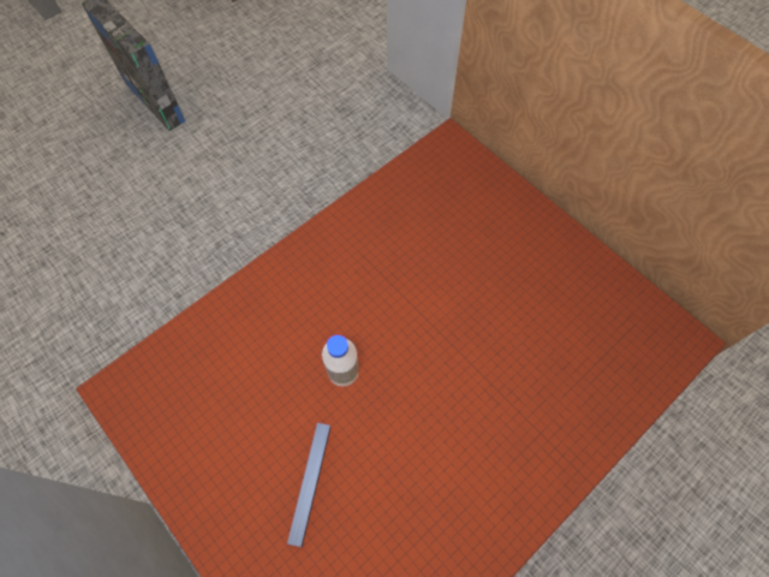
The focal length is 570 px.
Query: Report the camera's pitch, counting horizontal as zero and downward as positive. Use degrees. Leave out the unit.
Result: 64
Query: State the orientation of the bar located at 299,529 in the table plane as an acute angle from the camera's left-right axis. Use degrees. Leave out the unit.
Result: 79
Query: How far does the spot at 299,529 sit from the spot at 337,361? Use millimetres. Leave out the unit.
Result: 238
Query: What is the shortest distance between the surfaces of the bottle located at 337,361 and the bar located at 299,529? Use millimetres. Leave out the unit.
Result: 67
